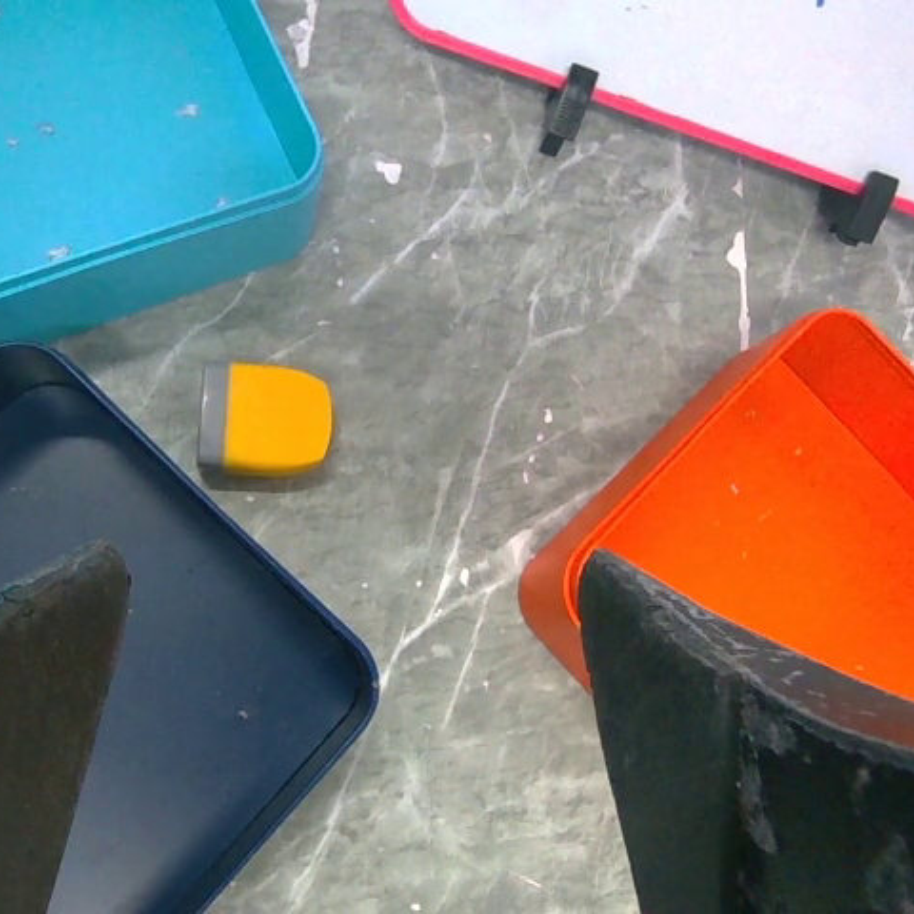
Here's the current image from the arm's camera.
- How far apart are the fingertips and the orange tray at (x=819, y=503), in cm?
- About 31.4 centimeters.
